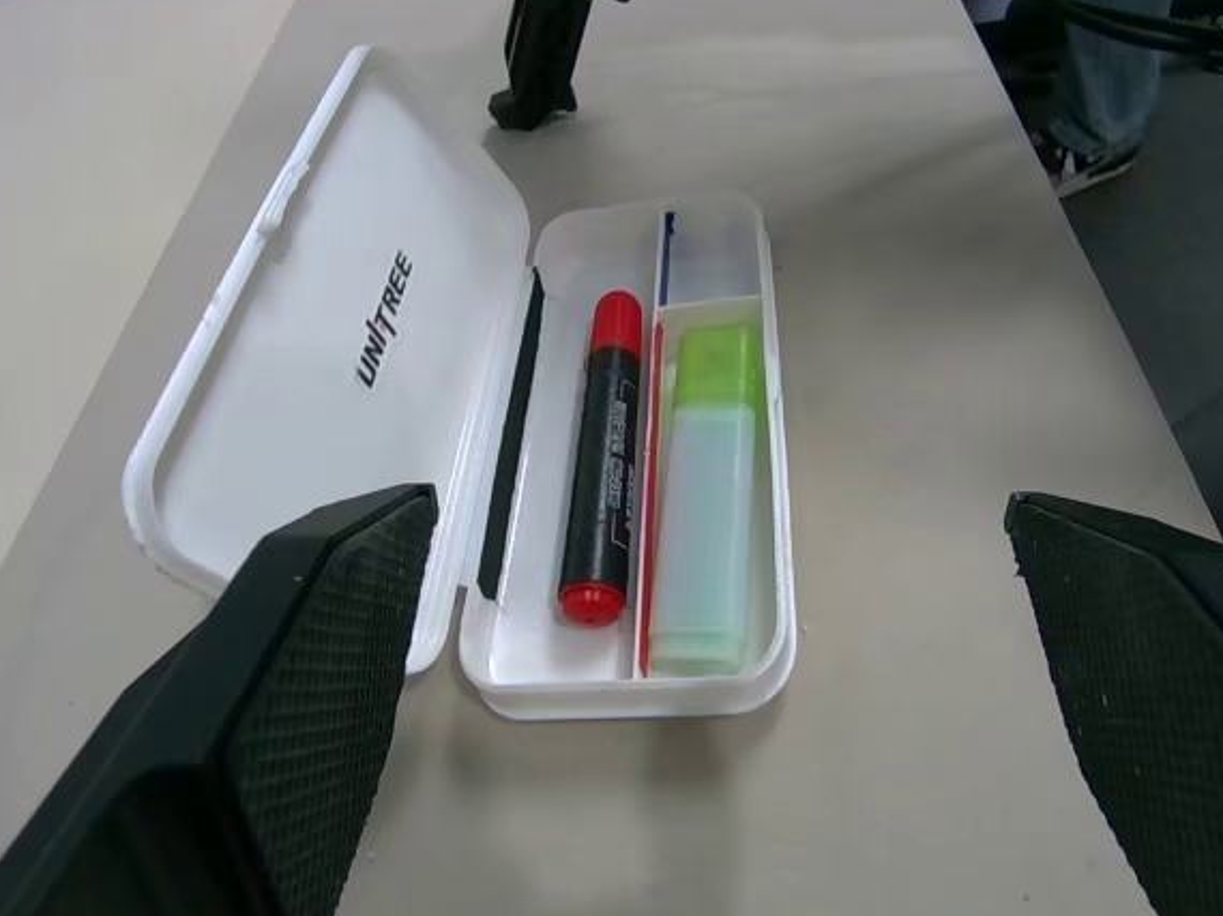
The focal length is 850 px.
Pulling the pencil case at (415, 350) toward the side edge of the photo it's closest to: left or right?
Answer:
left
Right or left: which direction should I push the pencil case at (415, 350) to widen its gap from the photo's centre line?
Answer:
left
